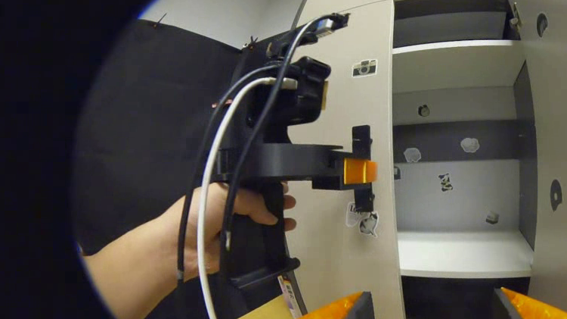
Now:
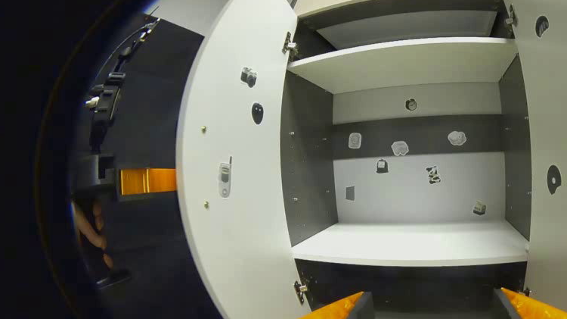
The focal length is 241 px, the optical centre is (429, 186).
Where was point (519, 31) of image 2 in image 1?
[523, 31]
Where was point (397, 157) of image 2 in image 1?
[409, 164]
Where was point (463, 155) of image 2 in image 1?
[477, 163]
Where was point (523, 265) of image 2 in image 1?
[526, 280]
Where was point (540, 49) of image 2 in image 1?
[542, 50]
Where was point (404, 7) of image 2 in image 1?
[409, 12]
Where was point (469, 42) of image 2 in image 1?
[476, 45]
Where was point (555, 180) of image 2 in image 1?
[557, 196]
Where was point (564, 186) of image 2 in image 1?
[565, 202]
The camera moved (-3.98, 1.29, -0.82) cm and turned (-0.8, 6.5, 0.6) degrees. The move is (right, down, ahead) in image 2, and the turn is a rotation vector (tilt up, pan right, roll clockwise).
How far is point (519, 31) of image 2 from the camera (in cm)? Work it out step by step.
Match in image 1: (523, 31)
Lens distortion: too large to triangulate
Depth ≈ 32.4 cm
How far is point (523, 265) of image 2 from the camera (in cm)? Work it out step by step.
Match in image 1: (526, 280)
Lens distortion: too large to triangulate
Depth ≈ 45.9 cm
